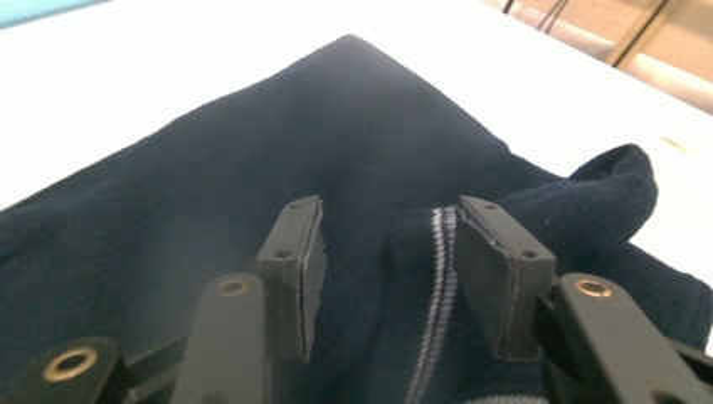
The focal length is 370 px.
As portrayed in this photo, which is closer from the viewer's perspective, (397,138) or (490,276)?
(490,276)

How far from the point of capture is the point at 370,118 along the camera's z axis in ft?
0.65

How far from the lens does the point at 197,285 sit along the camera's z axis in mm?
136

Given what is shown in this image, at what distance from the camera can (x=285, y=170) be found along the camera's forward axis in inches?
6.98

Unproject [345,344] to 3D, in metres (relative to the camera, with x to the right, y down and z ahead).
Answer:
(-0.003, 0.047, 0.121)

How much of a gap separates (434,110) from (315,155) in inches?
2.85

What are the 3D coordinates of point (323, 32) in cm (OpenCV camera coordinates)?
(-2.5, -13.2, 28.6)

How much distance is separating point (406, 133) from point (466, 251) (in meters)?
0.11

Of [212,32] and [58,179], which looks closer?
[58,179]

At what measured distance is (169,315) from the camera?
0.410 ft

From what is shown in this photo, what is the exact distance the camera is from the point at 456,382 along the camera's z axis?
112 mm

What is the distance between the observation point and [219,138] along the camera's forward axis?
182mm

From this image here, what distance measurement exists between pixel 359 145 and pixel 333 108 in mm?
28

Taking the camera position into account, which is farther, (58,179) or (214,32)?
(214,32)

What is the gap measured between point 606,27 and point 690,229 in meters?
1.26

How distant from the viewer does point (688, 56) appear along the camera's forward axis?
1.08m

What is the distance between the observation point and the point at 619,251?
6.19 inches

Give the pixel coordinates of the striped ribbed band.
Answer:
(438, 253)
